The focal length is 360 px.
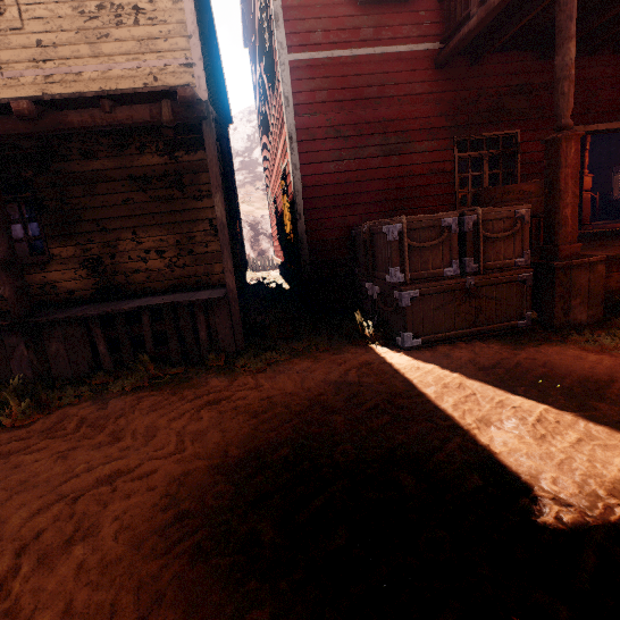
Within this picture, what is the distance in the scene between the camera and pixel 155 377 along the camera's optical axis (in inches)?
199

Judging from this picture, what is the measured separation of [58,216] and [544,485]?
8.00 metres

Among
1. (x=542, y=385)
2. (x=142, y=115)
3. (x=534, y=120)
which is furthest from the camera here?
(x=534, y=120)

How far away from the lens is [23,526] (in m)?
2.34

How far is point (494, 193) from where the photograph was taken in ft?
22.8

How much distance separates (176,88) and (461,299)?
4.68 metres

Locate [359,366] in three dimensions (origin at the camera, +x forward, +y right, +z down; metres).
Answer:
(4.76, 0.63, 0.74)

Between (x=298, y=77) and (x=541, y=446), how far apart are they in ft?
23.2

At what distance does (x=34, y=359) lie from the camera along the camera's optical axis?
5156 mm

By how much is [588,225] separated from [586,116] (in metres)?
5.33

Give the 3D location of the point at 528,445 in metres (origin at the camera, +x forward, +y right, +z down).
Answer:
(2.76, 1.61, 1.01)

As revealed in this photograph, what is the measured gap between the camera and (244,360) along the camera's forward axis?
523cm

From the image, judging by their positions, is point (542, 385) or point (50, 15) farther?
point (50, 15)

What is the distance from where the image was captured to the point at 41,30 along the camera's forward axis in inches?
239

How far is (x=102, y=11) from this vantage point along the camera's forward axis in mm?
6158

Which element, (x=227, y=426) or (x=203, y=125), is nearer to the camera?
(x=227, y=426)

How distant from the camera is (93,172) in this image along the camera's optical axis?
6549 millimetres

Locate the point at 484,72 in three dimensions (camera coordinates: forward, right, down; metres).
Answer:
(7.39, 3.41, -4.68)

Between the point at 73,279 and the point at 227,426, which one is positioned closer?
the point at 227,426

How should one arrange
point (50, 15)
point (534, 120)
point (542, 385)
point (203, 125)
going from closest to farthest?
1. point (542, 385)
2. point (203, 125)
3. point (50, 15)
4. point (534, 120)

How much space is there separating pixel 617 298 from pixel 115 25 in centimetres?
899

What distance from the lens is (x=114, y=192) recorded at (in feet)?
21.8

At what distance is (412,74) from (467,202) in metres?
14.3
